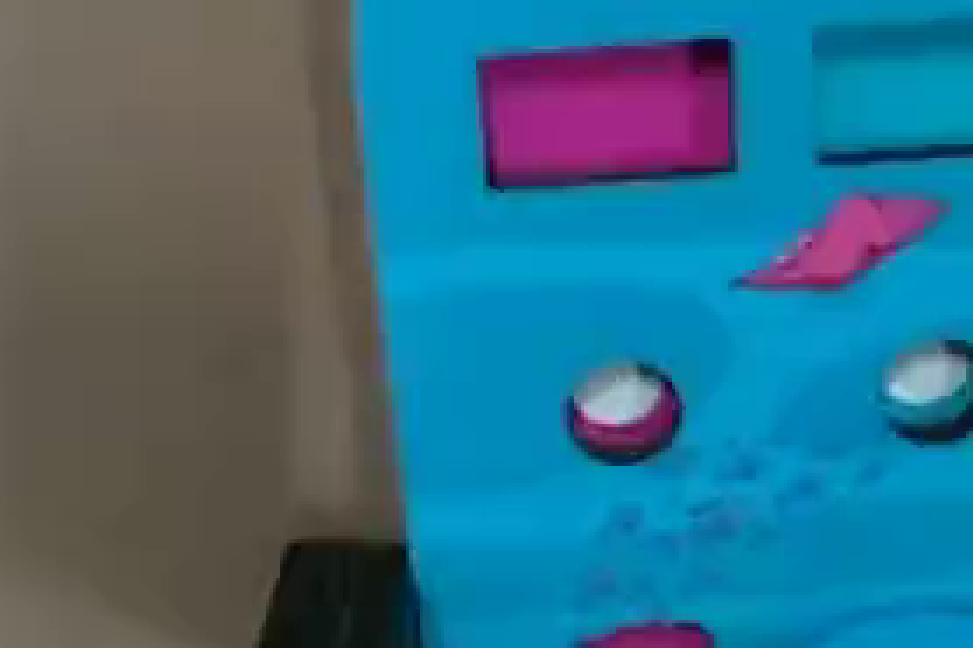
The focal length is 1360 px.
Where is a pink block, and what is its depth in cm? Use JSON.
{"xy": [603, 113], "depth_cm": 12.9}
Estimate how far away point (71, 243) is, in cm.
14.3
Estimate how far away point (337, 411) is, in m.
0.147
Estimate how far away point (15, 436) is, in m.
0.150
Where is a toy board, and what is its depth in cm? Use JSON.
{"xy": [960, 306], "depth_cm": 13.3}
